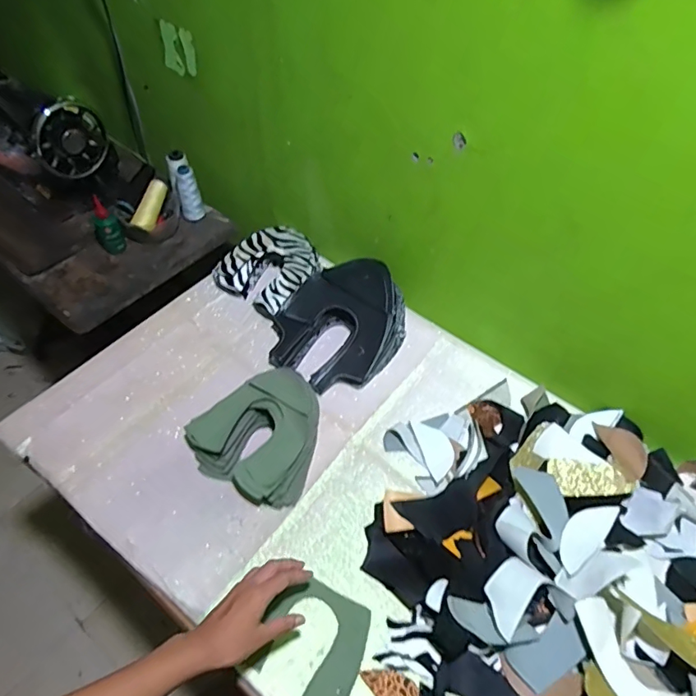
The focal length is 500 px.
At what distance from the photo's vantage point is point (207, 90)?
1.04 meters

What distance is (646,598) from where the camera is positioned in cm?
63.1

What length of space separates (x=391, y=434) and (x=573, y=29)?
54.3cm

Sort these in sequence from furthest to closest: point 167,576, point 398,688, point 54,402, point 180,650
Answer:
point 54,402, point 167,576, point 398,688, point 180,650

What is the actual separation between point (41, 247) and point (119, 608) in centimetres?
93.0

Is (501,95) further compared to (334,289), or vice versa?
(334,289)

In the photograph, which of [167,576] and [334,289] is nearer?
[167,576]

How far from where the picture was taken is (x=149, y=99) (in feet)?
3.84

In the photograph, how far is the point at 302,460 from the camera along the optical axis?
0.71 meters

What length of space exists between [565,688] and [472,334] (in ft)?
1.68

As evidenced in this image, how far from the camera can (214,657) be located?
1.564 ft

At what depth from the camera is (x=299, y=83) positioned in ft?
2.55

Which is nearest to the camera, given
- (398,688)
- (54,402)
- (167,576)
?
(398,688)

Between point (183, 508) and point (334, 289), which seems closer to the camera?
point (183, 508)

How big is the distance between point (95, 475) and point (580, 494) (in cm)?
68.3

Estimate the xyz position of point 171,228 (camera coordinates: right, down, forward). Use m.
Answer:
(-0.372, -0.250, 1.048)

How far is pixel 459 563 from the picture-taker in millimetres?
638

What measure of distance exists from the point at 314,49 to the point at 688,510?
2.711ft

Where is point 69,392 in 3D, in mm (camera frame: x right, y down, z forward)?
(-444, 71, 789)

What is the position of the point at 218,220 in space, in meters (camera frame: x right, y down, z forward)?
(-0.281, -0.276, 1.081)

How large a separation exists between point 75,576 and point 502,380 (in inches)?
48.97

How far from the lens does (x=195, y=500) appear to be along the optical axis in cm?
69.7

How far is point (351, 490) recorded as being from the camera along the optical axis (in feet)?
2.36
